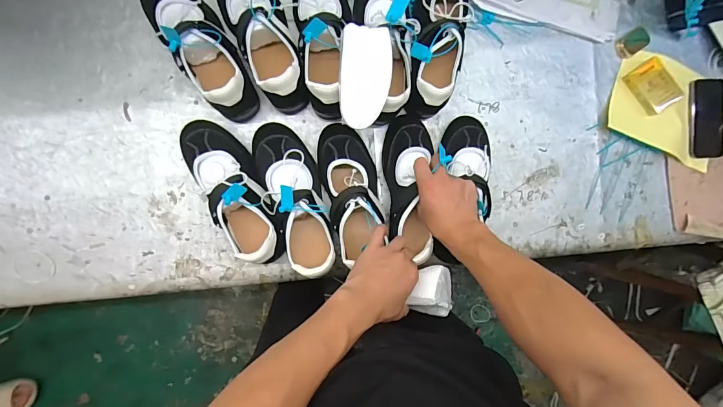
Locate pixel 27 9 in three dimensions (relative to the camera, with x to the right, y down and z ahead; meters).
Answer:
(-0.524, -0.304, 0.584)

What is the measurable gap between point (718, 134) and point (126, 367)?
69.10 inches

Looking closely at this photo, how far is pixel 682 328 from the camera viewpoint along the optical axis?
1466 mm

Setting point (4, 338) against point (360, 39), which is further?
point (4, 338)

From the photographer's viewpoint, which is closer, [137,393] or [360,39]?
[360,39]

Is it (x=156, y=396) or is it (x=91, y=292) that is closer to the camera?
(x=91, y=292)

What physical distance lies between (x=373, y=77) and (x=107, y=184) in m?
0.459

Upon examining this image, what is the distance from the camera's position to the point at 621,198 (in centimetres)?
70.4

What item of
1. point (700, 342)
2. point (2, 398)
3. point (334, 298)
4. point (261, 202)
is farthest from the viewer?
point (700, 342)

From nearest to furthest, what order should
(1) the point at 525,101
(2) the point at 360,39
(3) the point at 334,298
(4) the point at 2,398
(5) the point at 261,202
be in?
(3) the point at 334,298 → (2) the point at 360,39 → (5) the point at 261,202 → (1) the point at 525,101 → (4) the point at 2,398

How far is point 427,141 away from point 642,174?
17.16 inches

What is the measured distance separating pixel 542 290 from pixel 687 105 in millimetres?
593

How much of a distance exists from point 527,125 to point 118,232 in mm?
725

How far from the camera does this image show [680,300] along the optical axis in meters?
1.401

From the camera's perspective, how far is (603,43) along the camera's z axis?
685mm

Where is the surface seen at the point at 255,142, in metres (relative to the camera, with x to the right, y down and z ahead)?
(-0.162, -0.093, 0.570)

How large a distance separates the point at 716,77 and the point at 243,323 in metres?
1.446

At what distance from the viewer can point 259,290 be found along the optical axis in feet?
4.471

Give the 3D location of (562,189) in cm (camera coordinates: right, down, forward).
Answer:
(37.4, -2.6, 69.2)

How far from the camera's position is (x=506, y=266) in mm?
429

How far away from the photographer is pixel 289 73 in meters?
0.528

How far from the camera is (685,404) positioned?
0.276m

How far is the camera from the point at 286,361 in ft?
1.186
